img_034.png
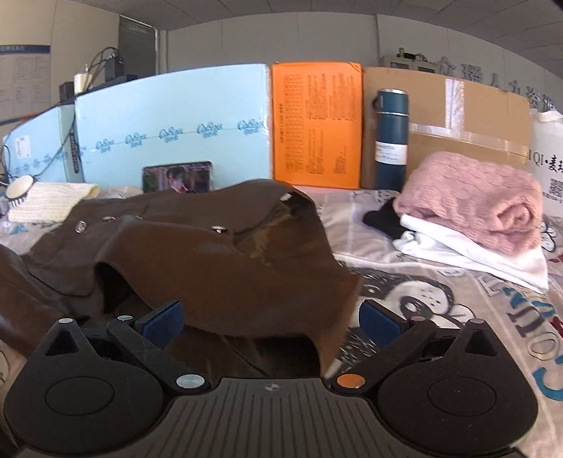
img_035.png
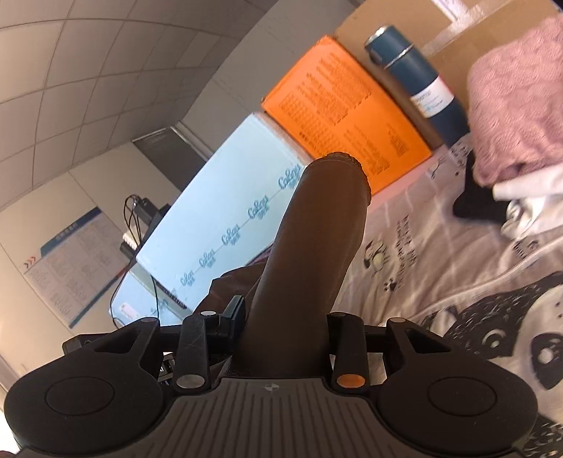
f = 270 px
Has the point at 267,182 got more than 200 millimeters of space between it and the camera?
Yes.
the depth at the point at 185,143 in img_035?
3923 millimeters.
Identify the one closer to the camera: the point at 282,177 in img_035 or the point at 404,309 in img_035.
The point at 404,309 in img_035.
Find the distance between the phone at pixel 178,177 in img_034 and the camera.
538 millimeters.
